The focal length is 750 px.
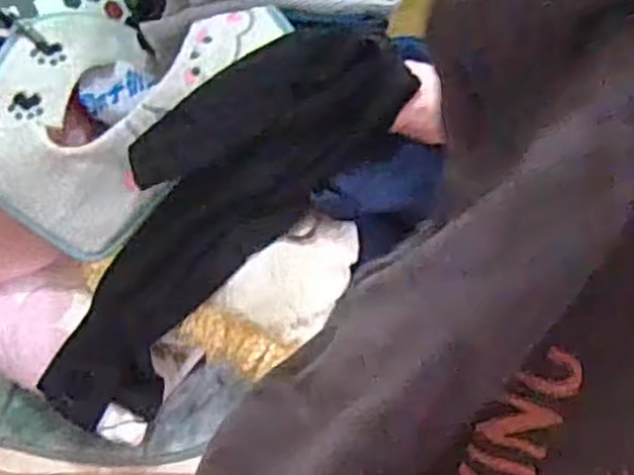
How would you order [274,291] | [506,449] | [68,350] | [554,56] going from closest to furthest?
[554,56], [506,449], [274,291], [68,350]

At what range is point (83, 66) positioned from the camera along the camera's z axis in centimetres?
90.3

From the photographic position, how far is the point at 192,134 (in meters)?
0.802

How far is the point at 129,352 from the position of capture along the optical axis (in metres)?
0.827

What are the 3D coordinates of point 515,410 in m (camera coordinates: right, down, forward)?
(0.084, 0.074, 0.316)

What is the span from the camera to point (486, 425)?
0.326 meters

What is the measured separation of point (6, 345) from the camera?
878 mm

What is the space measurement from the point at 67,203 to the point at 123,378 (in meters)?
0.199

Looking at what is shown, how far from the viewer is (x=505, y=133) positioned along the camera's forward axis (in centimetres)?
29.1

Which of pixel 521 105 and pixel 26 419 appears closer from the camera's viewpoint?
pixel 521 105

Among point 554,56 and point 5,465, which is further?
point 5,465

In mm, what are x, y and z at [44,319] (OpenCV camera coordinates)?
(-316, 96, 878)

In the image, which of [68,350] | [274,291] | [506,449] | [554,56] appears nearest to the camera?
[554,56]

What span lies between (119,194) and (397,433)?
0.590m

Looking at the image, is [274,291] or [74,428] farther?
[74,428]

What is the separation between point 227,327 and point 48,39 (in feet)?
1.363

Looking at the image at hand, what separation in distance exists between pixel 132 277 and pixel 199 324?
104 millimetres

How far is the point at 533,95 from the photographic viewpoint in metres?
0.272

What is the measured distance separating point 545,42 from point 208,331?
1.917ft

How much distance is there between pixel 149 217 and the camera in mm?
823

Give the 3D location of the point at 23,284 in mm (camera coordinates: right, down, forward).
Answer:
(-340, 55, 878)

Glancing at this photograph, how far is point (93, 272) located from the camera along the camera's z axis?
2.740 feet

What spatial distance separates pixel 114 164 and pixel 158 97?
87 millimetres
